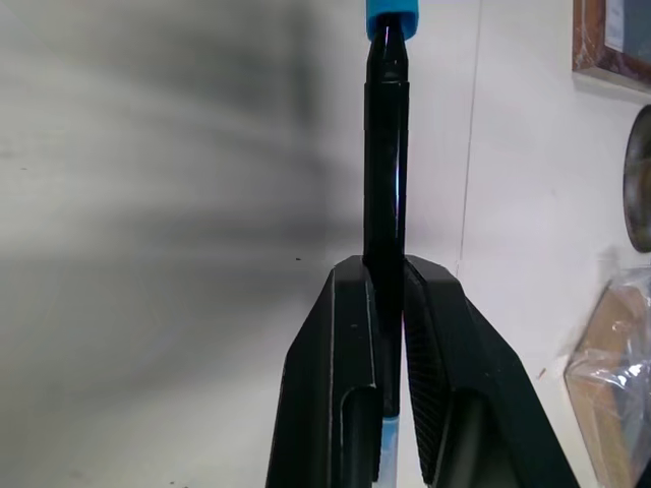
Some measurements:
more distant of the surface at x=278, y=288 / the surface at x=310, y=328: the surface at x=278, y=288
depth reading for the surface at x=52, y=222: 109 millimeters
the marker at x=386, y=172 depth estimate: 90 millimeters
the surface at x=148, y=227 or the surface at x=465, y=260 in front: the surface at x=148, y=227
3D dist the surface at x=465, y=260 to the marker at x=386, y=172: 176 millimeters
